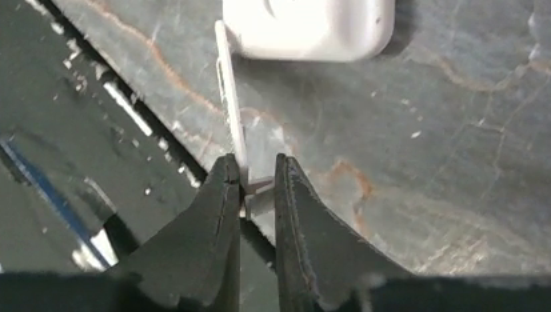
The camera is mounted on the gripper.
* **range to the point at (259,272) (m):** 0.104
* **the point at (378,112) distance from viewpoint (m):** 0.169
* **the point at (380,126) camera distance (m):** 0.170
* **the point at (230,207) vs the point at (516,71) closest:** point at (230,207)
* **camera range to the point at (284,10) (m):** 0.151
